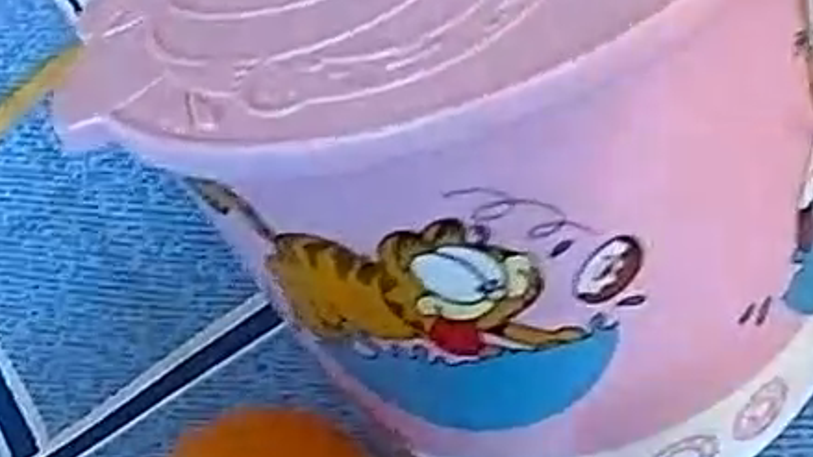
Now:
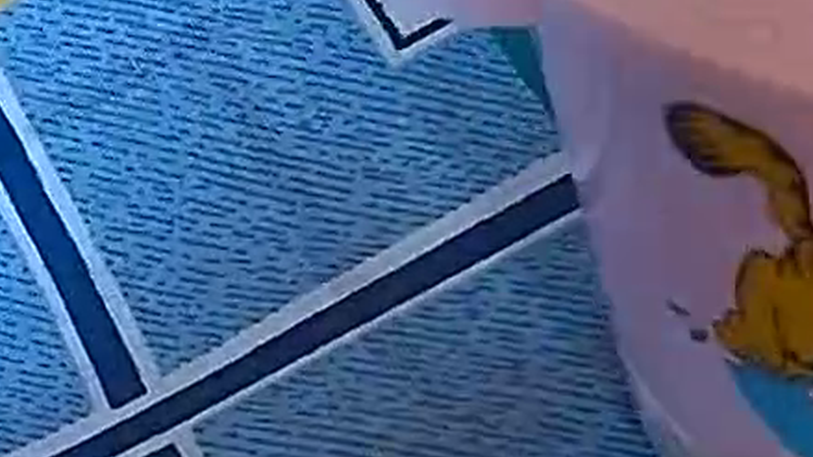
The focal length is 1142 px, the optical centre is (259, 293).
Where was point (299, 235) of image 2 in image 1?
[143, 329]
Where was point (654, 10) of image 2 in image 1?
[147, 125]
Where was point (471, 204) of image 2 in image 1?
[263, 291]
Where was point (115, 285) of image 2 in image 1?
[20, 381]
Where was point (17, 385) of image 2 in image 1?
out of view
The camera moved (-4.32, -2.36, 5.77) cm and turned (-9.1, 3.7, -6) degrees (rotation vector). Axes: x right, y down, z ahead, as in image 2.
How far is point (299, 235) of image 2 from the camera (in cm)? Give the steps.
Match in image 1: (143, 329)
Lens distortion: small
Corrected for the turn = (143, 329) rotated by (9.1, -3.7, 6) degrees = (73, 130)
Disparity in x = 73 - 299 = -226 px
Pixels from centre = 73 - 259 = -186 px
Depth = (focal length × move right - pixels from centre × move ahead) / disparity = (1142 × (-4.32) - (-186) × 5.77) / (-226) = (-4933.44 - (-1073.22)) / (-226) = -3860.22 / (-226) = 17.1 cm
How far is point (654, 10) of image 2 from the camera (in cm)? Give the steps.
Match in image 1: (147, 125)
Lens distortion: too large to triangulate
Depth by eye ≈ 6.8 cm
